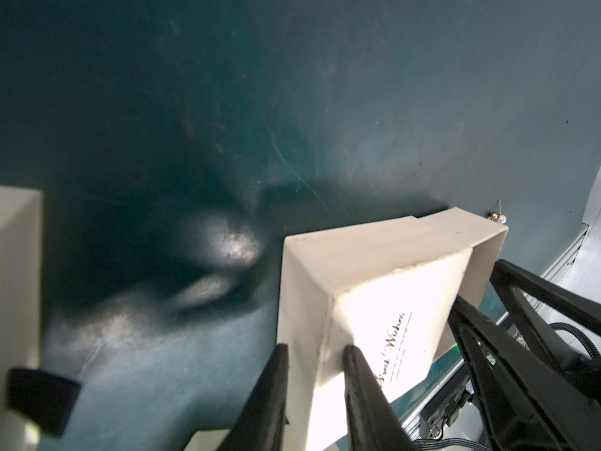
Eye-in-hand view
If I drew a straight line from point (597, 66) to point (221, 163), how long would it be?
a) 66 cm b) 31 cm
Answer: b) 31 cm
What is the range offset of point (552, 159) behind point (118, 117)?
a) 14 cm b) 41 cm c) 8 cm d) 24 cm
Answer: a) 14 cm
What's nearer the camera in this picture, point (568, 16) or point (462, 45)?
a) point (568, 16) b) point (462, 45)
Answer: b) point (462, 45)
